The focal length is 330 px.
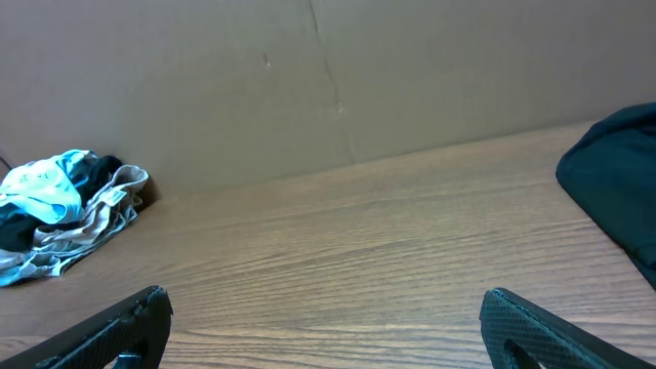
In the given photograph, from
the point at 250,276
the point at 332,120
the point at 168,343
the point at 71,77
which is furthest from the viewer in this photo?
the point at 71,77

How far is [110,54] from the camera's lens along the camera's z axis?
61.4cm

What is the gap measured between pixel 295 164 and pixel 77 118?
1.584 ft

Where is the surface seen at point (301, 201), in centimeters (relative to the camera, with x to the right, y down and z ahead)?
(-3.9, 3.1, 56.9)

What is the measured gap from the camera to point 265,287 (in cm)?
39.7

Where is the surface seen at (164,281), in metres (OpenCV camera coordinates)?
(-0.228, 0.139, 0.469)

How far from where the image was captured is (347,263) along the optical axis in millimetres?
393

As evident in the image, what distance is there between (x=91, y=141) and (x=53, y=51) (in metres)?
0.190

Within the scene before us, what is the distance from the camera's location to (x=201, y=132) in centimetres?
66.9

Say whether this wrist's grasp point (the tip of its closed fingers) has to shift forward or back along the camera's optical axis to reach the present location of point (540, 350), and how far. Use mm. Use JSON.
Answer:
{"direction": "back", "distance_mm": 24}

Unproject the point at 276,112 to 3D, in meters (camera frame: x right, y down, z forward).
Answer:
(-0.090, -0.131, 0.618)

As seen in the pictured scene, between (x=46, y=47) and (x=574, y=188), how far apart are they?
2.942ft

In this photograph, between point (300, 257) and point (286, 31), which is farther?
point (286, 31)

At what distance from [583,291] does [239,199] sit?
54.4cm

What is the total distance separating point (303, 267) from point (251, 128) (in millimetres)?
335

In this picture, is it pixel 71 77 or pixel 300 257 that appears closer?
pixel 300 257

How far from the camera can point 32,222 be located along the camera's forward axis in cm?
56.6

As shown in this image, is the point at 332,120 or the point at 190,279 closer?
the point at 190,279

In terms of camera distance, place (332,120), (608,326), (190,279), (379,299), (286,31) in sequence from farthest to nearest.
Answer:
(332,120) → (286,31) → (190,279) → (379,299) → (608,326)

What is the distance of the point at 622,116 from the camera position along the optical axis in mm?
455

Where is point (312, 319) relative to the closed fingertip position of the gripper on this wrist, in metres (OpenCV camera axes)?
(-0.013, 0.102, 0.239)

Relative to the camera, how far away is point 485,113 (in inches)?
21.89

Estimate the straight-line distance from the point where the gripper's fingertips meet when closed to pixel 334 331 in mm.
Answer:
241

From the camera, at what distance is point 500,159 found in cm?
50.1

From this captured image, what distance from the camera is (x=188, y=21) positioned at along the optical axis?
55.7 cm

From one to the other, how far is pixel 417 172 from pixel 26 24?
0.757m

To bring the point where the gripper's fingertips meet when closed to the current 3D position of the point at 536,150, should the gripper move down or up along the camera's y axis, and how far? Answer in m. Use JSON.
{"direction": "up", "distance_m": 0.084}
